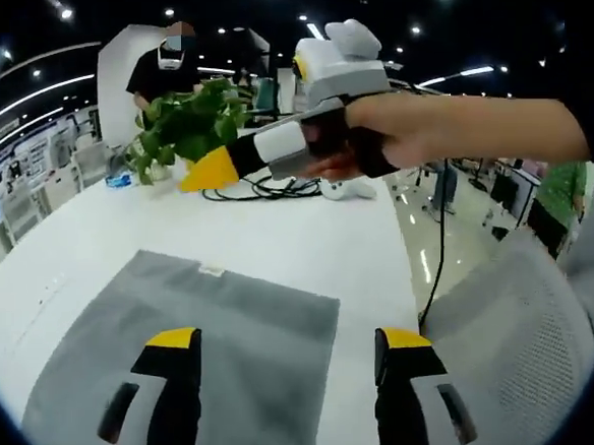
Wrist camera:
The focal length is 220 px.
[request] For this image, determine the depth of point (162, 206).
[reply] I'd estimate 45.0 cm.
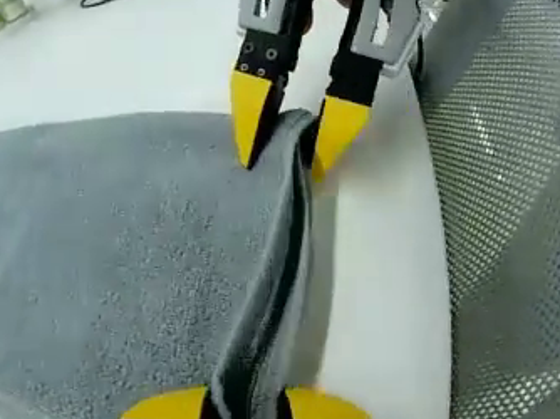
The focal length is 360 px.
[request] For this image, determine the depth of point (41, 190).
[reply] I'd estimate 17.8 cm.
